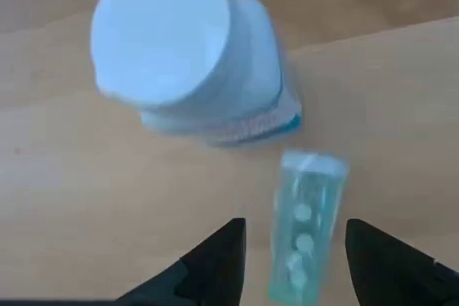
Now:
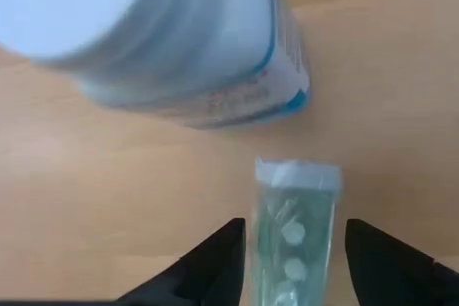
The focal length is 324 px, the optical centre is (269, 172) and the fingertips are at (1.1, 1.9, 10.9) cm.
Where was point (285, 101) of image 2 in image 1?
[285, 123]
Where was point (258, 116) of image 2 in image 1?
[263, 136]
